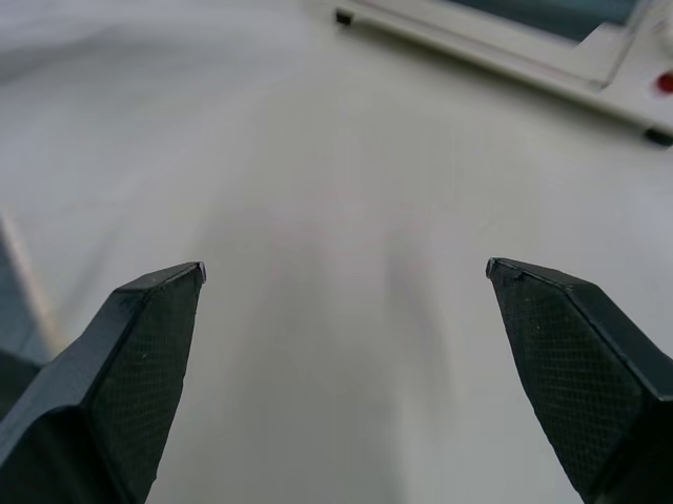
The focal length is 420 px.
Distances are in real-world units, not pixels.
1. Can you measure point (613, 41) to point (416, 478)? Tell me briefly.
27.1 cm or so.
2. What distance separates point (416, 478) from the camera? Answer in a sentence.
I'd estimate 12.3 cm.
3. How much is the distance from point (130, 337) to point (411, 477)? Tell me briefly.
~9.7 cm
